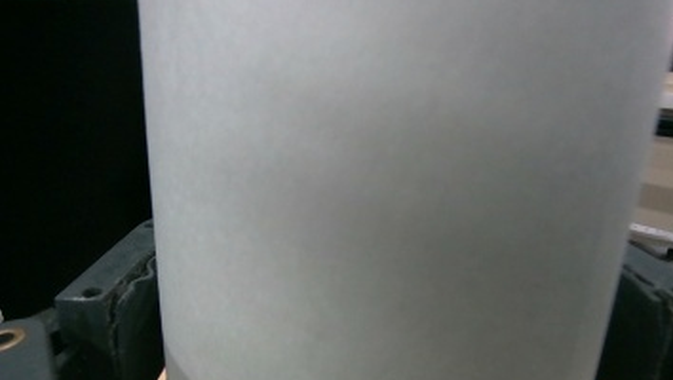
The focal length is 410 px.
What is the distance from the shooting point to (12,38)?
896 millimetres

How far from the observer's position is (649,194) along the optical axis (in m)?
1.197

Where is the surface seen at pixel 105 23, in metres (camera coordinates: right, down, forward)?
(-0.566, -0.407, 1.006)

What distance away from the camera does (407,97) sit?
43mm

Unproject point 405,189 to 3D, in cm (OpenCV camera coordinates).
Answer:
(0.8, 0.0, 4.5)

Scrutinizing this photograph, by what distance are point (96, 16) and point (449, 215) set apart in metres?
1.190

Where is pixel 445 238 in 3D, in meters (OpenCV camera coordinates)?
(0.012, 0.006, 0.047)

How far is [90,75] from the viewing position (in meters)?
1.008

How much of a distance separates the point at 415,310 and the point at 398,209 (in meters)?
0.013

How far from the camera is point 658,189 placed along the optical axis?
1178mm

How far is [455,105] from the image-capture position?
4.3cm

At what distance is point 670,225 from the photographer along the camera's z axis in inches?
46.95

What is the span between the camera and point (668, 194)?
3.833 ft

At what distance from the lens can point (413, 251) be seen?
0.155ft

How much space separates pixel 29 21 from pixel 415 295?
116.8 cm
